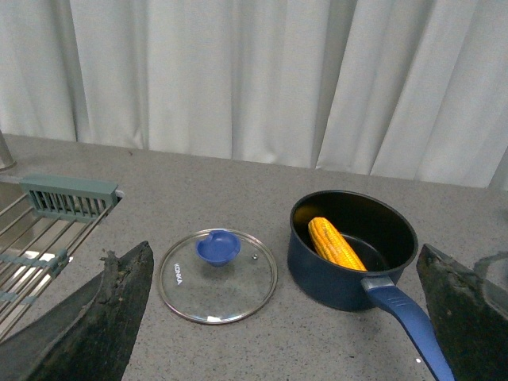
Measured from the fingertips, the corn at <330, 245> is 34.7 centimeters away.
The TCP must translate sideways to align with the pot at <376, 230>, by 18.1 centimeters right.
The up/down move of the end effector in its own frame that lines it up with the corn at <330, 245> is 20.8 centimeters down.
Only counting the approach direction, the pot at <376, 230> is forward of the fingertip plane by 31.8 centimeters.
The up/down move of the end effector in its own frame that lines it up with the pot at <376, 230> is 22.5 centimeters down.
